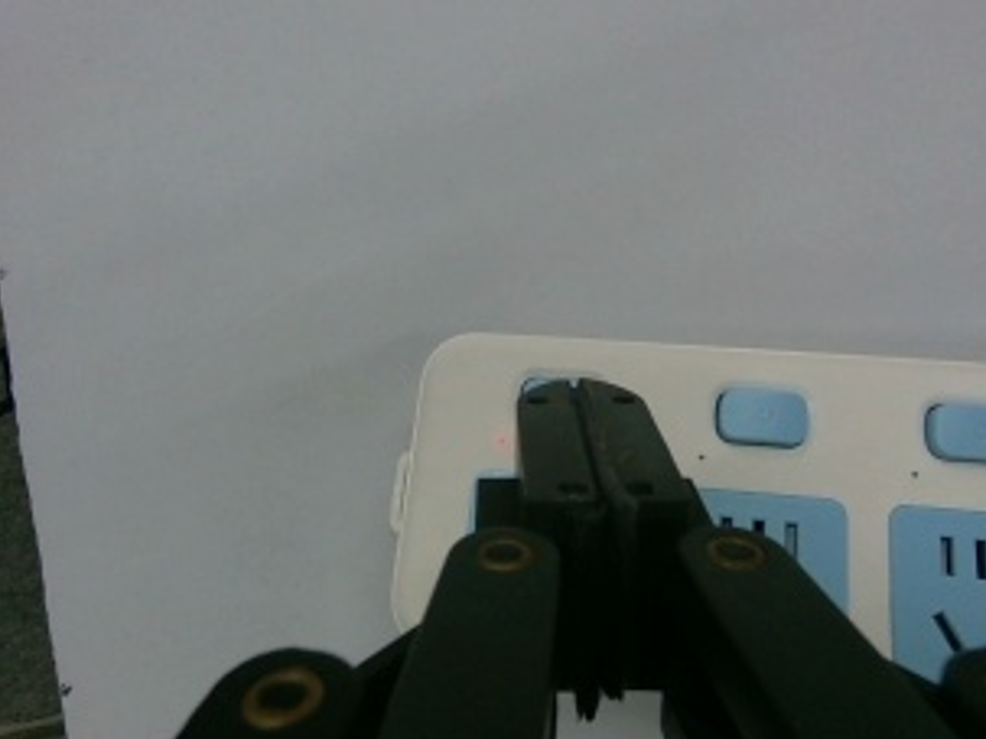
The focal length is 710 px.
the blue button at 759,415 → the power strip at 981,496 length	0.045 metres
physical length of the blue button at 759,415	0.018 metres
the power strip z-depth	0.139 metres
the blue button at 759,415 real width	0.012 metres
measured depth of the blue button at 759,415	0.146 metres
